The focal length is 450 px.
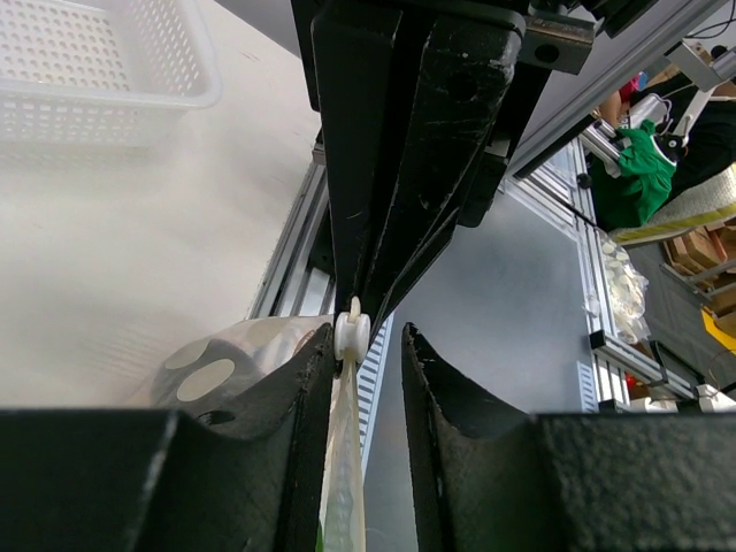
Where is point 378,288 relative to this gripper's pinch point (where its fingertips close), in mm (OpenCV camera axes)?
(4, -15, 4)

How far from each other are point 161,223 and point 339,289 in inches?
12.73

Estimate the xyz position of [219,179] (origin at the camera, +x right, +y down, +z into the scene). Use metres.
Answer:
(-0.162, -0.106, 0.475)

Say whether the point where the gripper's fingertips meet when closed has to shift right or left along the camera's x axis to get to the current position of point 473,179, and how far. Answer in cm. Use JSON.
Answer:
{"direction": "right", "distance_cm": 3.7}

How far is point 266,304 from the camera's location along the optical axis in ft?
1.44

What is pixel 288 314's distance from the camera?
447 mm

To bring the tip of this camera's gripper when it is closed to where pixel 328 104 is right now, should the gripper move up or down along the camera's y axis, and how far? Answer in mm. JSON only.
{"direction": "up", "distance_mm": 66}

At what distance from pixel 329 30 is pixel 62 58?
0.47m

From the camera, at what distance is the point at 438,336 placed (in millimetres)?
547

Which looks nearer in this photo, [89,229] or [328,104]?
[328,104]

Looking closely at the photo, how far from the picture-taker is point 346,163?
0.438ft

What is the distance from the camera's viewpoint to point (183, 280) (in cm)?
40.3

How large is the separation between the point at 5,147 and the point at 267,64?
13.42 inches

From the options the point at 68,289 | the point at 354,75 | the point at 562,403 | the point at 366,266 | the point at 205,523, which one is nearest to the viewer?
the point at 205,523

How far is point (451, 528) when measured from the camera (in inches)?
2.74

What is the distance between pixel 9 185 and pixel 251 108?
27.5 centimetres

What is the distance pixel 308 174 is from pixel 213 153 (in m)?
0.12

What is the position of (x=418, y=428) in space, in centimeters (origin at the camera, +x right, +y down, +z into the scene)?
(1.1, 3.4, 10.3)

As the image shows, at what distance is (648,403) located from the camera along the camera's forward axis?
2.422ft

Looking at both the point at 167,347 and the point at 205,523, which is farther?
the point at 167,347

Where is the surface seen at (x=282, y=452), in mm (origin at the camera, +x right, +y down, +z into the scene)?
(-13, 25, 65)

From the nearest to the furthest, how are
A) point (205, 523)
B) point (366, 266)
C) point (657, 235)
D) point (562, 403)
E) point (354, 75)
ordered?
point (205, 523) < point (354, 75) < point (366, 266) < point (562, 403) < point (657, 235)

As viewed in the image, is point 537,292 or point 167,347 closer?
point 167,347

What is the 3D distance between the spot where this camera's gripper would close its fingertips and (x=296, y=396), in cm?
6.2

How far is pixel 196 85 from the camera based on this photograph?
1.308ft

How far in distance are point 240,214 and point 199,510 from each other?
0.45 m

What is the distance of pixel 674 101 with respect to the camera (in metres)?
1.39
